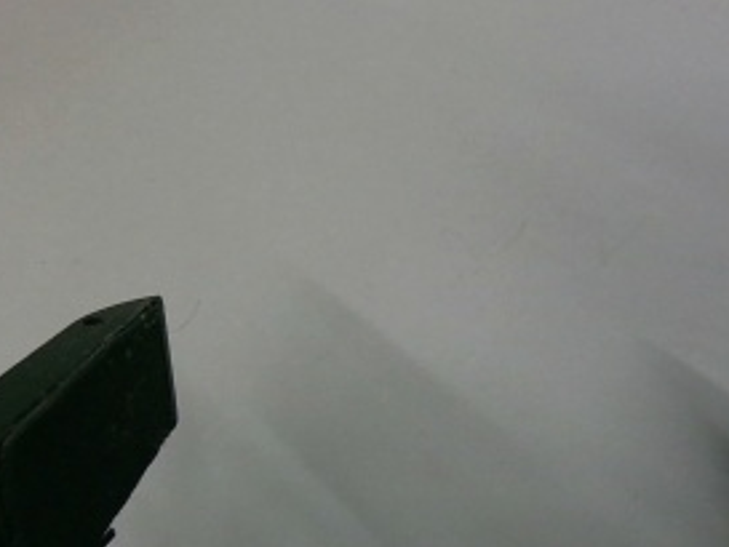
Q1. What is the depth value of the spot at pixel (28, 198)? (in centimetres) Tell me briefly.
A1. Measured from the camera, the spot at pixel (28, 198) is 15.8 cm away.

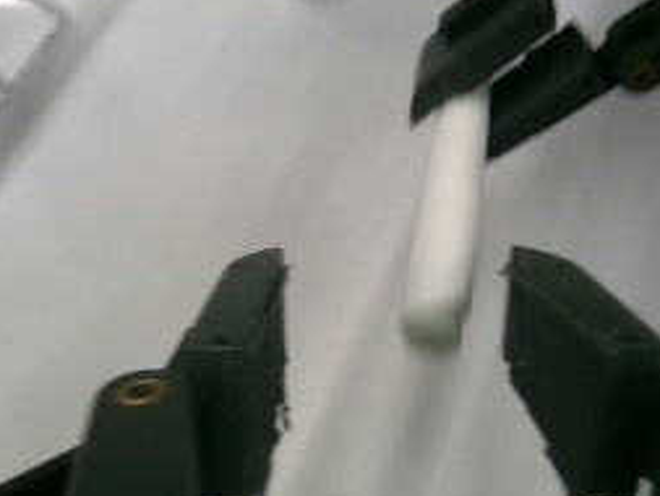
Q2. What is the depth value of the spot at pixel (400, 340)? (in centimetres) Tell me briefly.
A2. Measured from the camera, the spot at pixel (400, 340) is 18.1 cm away.

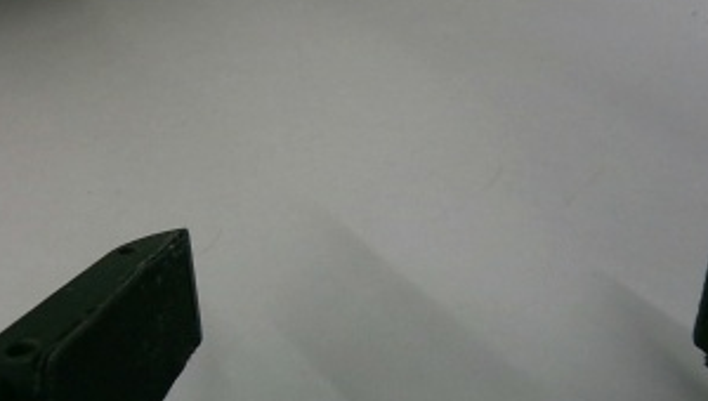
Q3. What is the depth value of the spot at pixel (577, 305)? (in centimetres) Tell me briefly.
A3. Measured from the camera, the spot at pixel (577, 305) is 11.0 cm away.

